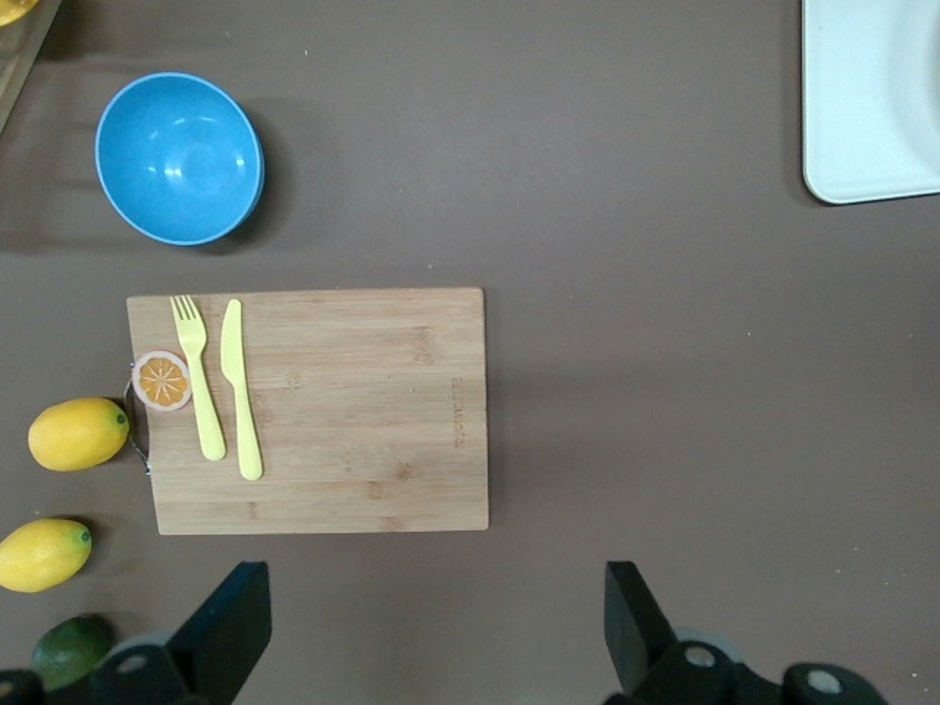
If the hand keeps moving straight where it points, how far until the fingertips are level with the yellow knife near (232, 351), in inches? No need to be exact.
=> 14 inches
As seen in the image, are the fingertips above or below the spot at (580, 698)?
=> above
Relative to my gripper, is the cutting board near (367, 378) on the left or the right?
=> left
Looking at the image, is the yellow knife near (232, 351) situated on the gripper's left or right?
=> left
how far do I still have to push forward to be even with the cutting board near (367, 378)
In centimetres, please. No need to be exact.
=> 37 centimetres
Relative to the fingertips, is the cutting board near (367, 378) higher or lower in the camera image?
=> higher
